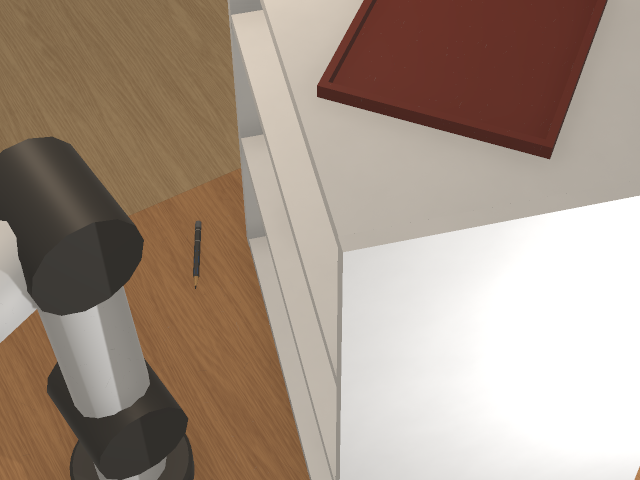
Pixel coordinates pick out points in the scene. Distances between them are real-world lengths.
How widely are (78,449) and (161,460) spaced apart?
5.29 inches

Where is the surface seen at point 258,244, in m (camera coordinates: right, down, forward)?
(-0.079, 0.006, 1.613)

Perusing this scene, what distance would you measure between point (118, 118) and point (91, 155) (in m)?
0.12

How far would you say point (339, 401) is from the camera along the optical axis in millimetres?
1046

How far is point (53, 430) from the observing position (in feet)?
4.79

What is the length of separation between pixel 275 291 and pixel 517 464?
1.515 feet

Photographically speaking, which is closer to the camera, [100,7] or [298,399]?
[298,399]

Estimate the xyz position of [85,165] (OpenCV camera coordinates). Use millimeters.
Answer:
(-201, -64, 1072)

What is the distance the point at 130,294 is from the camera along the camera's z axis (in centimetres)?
158.3

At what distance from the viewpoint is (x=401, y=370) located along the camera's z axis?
1.02 metres

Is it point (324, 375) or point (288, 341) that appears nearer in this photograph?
point (324, 375)

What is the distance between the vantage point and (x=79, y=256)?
3.338ft

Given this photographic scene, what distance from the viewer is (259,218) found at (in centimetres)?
159.2

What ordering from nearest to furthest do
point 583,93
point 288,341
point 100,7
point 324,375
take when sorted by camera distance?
point 583,93
point 324,375
point 288,341
point 100,7

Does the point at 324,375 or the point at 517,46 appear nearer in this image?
the point at 517,46

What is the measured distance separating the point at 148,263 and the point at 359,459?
1.897 feet

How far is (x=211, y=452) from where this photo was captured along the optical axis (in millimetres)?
1441

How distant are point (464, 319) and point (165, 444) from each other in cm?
44.5

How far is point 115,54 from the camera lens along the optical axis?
276.5cm

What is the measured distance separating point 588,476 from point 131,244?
0.54 meters

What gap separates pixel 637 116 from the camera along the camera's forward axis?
0.96 m

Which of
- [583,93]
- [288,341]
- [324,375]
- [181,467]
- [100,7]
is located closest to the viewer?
[583,93]

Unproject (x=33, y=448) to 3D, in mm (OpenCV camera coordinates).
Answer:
(-331, 241, 1446)
